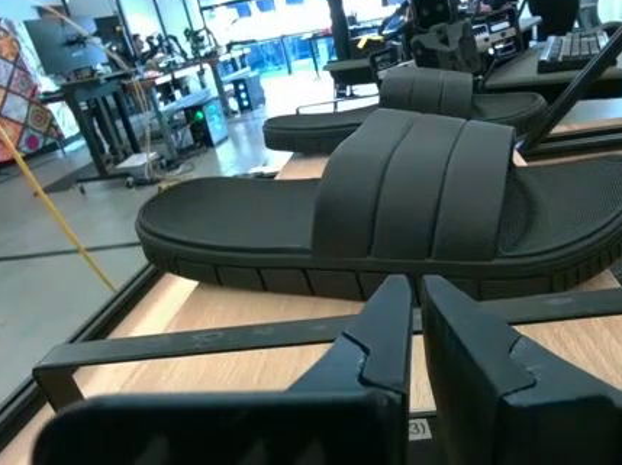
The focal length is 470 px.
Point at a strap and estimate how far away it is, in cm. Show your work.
Position in the image: (429, 90)
Edge pixels: (382, 84), (471, 96)
Span in the image = √((471 − 382)² + (96 − 84)²) = 90 px
Actual span ≈ 7.2 cm
Depth = focal length × actual span / span in the image = 470 × 7.2 / 90 = 37.6 cm
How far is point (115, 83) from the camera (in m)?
4.230
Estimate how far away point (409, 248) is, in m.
0.184
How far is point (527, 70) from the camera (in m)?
1.056
